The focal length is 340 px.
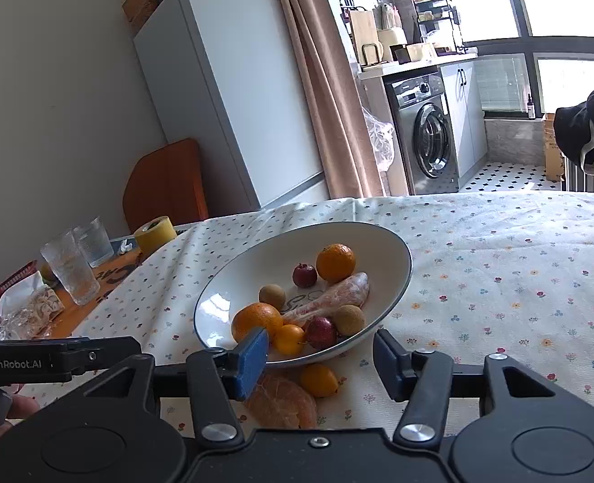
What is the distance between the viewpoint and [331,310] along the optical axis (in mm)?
275

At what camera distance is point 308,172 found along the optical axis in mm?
1255

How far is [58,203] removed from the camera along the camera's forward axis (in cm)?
111.5

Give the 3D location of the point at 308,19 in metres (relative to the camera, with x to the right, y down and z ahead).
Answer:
(0.030, -0.837, 1.076)

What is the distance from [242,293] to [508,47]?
8.863 ft

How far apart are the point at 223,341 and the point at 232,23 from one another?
1.058 m

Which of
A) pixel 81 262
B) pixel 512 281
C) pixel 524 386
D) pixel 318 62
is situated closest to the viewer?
pixel 524 386

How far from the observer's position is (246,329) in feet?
0.873

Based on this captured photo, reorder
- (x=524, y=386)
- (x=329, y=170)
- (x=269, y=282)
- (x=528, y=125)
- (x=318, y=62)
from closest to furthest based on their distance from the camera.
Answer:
1. (x=524, y=386)
2. (x=269, y=282)
3. (x=318, y=62)
4. (x=329, y=170)
5. (x=528, y=125)

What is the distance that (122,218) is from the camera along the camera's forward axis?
1.329 meters

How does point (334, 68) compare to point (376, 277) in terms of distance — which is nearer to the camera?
point (376, 277)

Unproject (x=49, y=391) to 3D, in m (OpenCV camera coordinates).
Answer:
(-0.322, 0.185, 0.313)

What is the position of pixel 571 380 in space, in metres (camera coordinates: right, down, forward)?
(0.179, 0.091, 0.153)

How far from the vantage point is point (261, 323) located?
10.43 inches

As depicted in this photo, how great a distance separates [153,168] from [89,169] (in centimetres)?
29.1

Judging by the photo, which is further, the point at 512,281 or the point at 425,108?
the point at 425,108

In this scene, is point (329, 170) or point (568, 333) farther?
point (329, 170)

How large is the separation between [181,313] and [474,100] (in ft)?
8.398

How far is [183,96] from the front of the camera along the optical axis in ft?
3.644

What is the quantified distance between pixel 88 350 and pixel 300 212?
15.43 inches

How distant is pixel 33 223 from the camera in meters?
1.044

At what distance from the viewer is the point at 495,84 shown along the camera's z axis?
2.145 metres

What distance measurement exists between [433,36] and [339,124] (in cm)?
179.4
